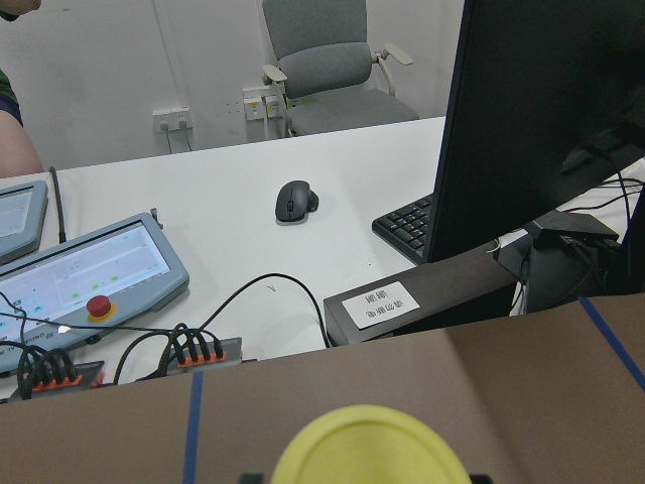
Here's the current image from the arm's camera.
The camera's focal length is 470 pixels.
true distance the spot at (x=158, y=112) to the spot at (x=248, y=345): 1.877 m.
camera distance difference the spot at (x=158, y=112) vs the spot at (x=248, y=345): 1.586 m.
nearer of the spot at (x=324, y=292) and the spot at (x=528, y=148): The spot at (x=528, y=148).
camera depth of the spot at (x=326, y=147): 1.015 m.
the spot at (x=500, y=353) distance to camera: 0.446 m.
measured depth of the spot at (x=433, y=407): 0.408 m.
